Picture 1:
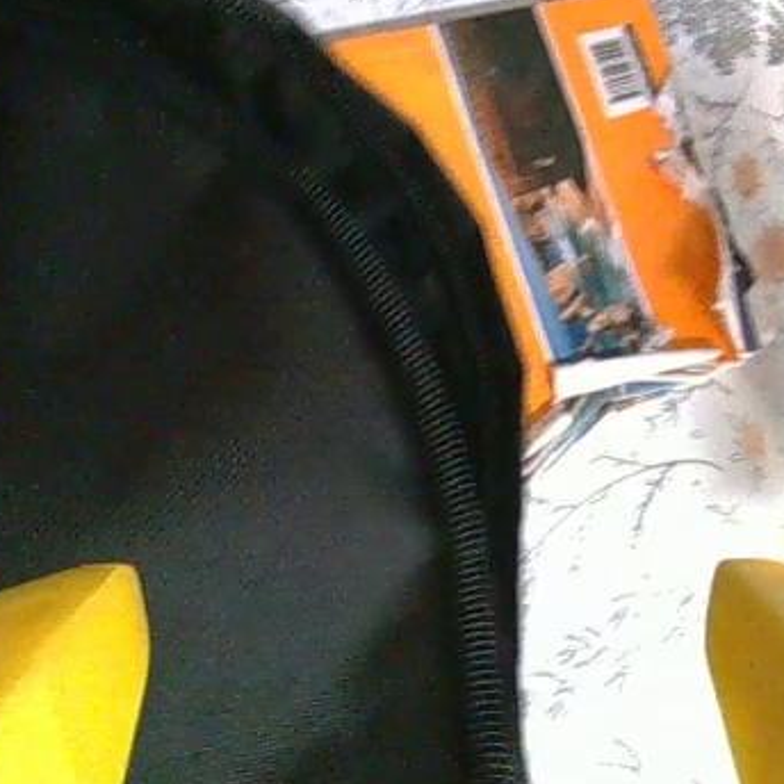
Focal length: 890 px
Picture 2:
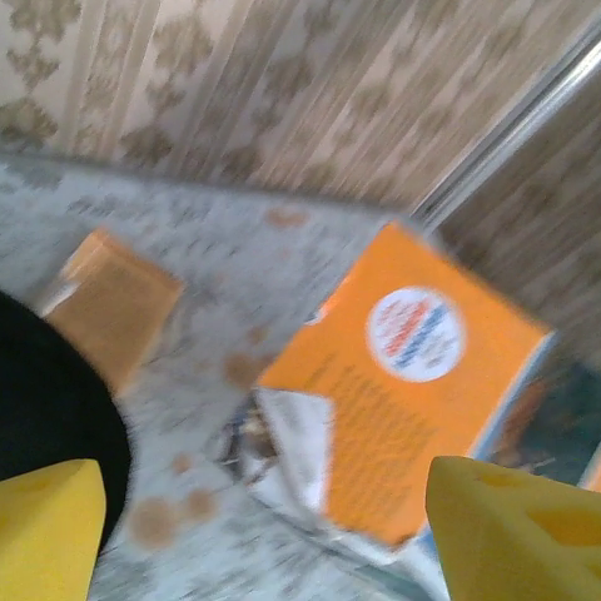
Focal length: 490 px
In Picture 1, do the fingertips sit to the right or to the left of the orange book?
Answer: Left.
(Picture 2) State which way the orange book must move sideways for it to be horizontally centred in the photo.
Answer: Left.
